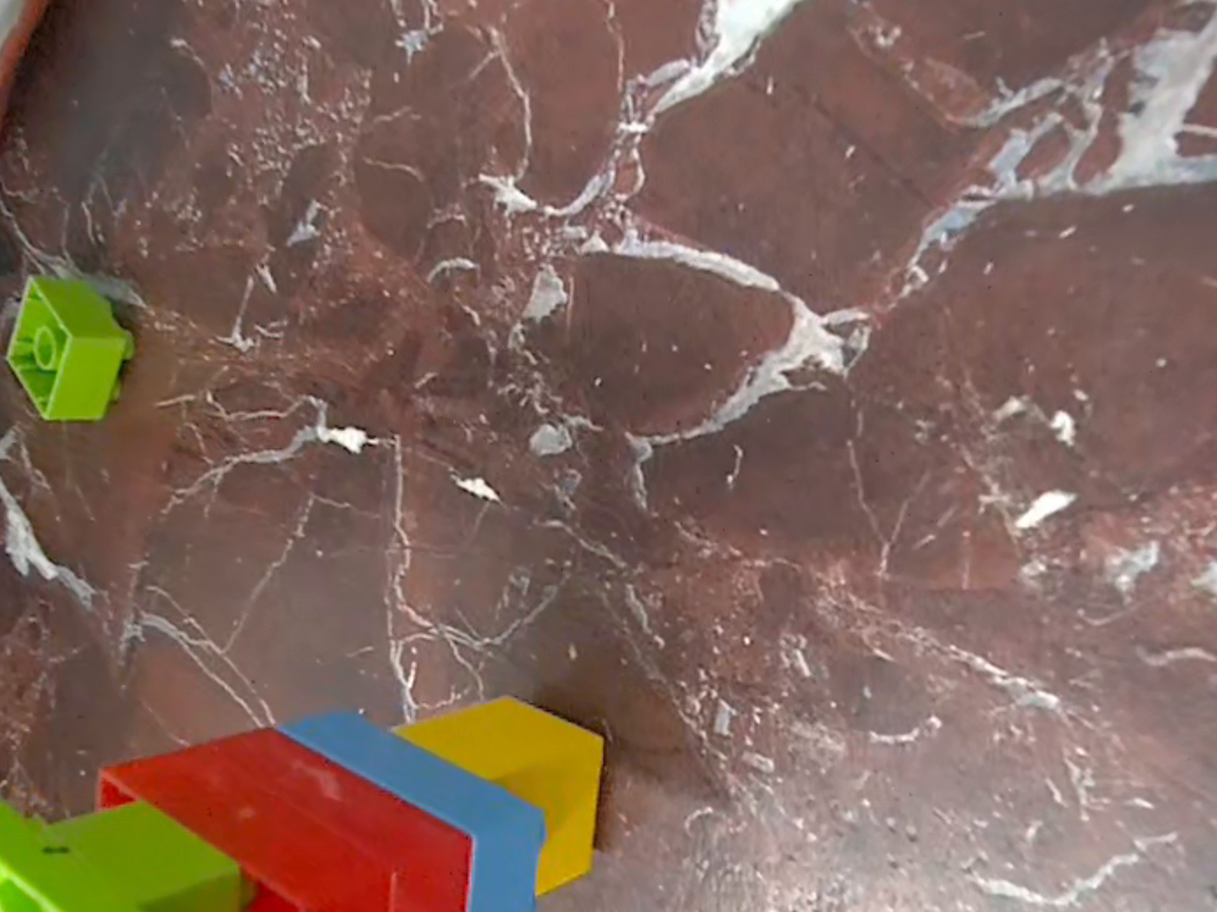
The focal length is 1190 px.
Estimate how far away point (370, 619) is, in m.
0.331
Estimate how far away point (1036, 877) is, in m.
0.221
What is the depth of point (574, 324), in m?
0.276
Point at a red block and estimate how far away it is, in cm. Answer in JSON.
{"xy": [305, 867], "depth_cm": 20.3}
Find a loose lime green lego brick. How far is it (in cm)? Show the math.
Location: (69, 347)
Edge pixels: (52, 420), (87, 284)
Size in the image = √((87 − 52)² + (420 − 284)²) = 140 px
Physical size ≈ 4.3 cm
Depth = focal length × physical size / size in the image = 1190 × 4.3 / 140 = 36.5 cm
